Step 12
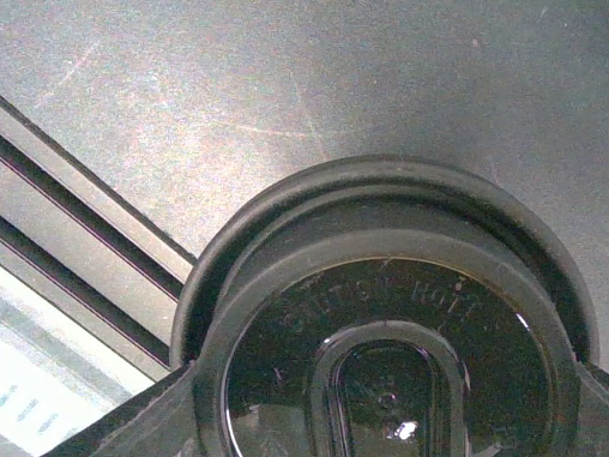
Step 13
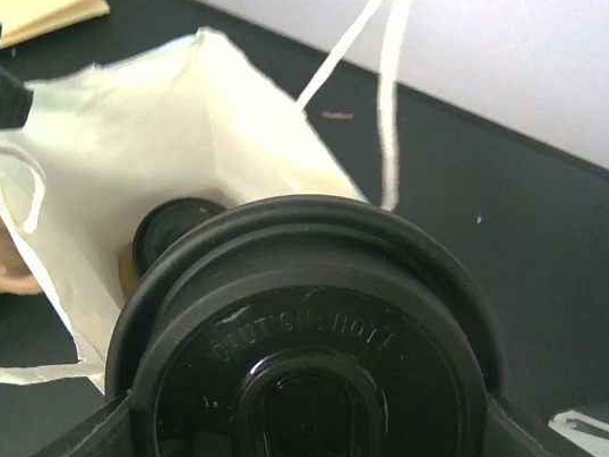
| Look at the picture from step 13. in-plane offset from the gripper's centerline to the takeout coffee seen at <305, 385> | 0cm to the left, 1cm up |
